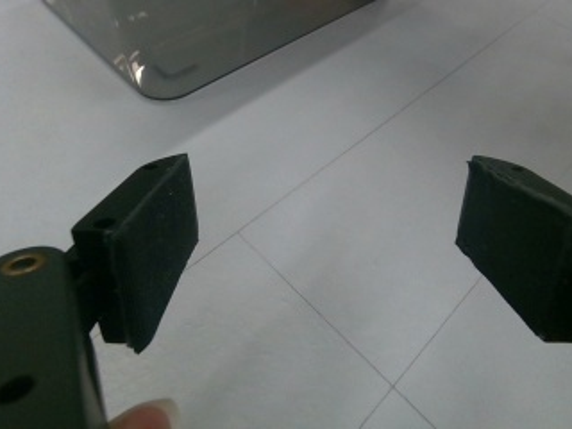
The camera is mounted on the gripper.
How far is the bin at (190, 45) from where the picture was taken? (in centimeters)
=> That's 20.8 centimeters.
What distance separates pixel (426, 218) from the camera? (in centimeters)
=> It's roughly 19.2 centimeters from the lens.
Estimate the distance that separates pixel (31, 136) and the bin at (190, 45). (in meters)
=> It's about 0.097 meters.
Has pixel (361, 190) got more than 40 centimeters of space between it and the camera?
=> No
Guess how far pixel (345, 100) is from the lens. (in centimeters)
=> Maybe 23.7 centimeters.
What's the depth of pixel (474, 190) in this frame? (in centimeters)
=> Its depth is about 9.9 centimeters.
